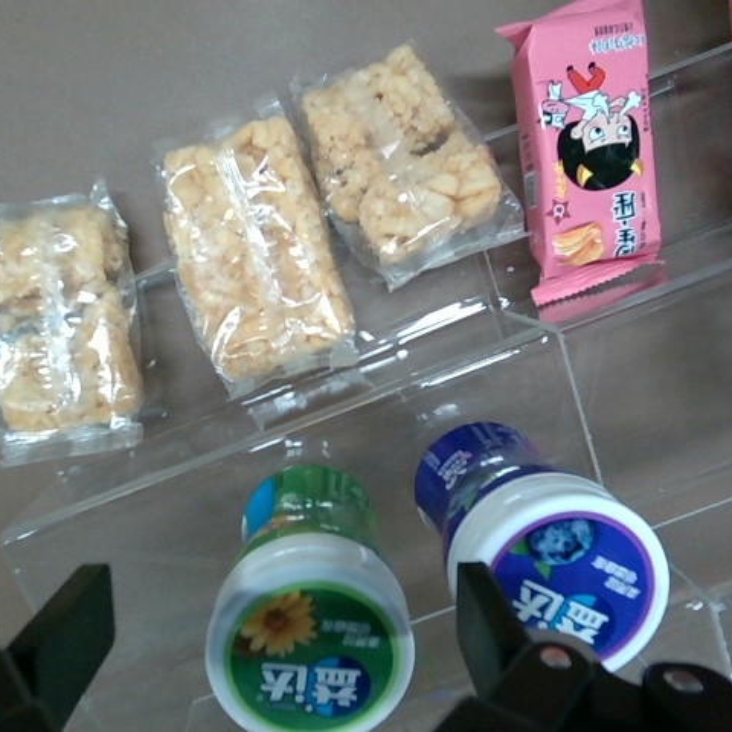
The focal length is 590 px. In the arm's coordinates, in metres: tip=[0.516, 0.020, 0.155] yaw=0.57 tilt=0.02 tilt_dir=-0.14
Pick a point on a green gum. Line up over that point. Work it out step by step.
Green gum: pixel (310, 604)
Spot straight below the gripper: (289, 568)
Offset right in the image: about 0.006 m
Offset up in the image: about -0.006 m
Image right, in the arm's axes = (cos(yaw), sin(yaw)) = (cos(0.57), sin(0.57)) = (0.842, 0.540)
Image up, in the arm's axes = (-sin(yaw), cos(yaw)) = (-0.540, 0.842)
Move = offset right * image right + offset up * image up = 0.006 * (0.842, 0.540) + (-0.006) * (-0.540, 0.842) = (0.008, -0.002) m
New position = tip + move = (0.516, 0.020) + (0.008, -0.002) = (0.524, 0.018) m
Distance to move = sqrt(0.008^2 + (-0.002)^2) = 0.008 m
Lined up to begin with (within 0.02 m)? 0.008 < 0.02, so yes
